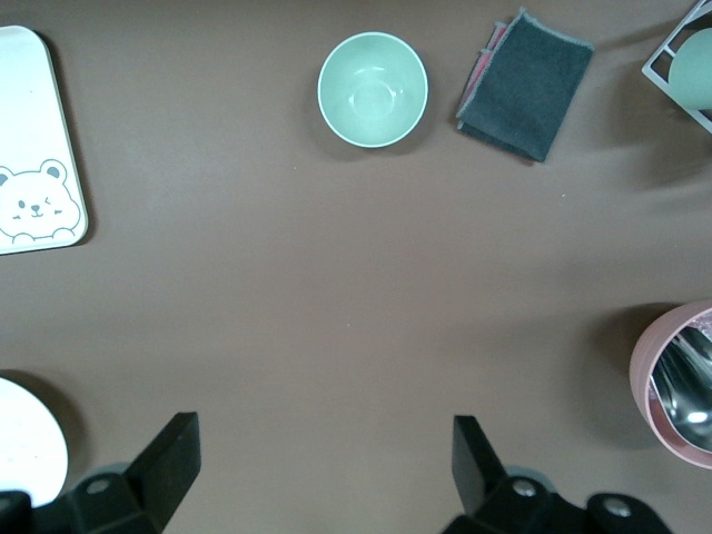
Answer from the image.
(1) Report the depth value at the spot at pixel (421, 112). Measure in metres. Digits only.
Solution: 0.483
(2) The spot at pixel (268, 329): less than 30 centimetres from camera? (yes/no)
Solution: No
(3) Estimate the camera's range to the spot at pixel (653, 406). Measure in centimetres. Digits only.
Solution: 50.0
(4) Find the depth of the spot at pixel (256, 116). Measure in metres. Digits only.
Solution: 0.527
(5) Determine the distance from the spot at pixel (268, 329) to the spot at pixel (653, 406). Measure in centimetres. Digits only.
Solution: 47.8
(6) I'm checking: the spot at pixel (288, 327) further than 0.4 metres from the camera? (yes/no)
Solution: Yes
